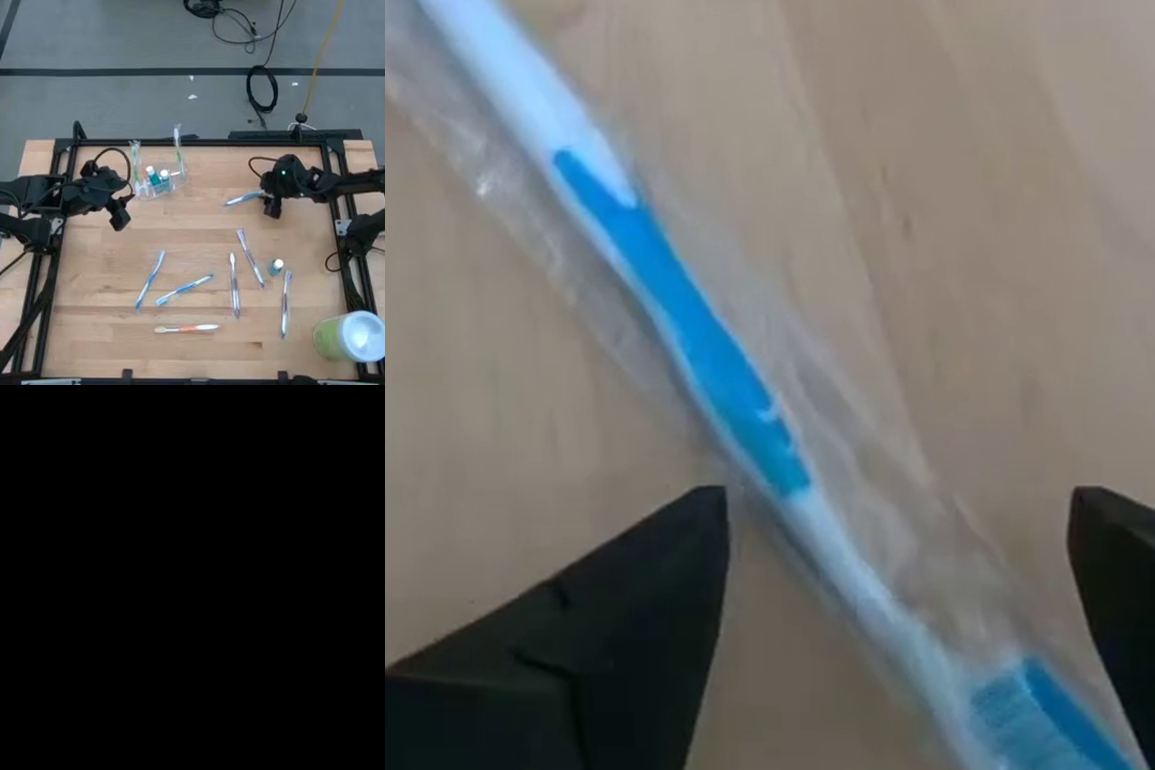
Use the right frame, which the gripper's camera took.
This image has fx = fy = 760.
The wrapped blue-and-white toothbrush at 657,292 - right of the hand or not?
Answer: nope
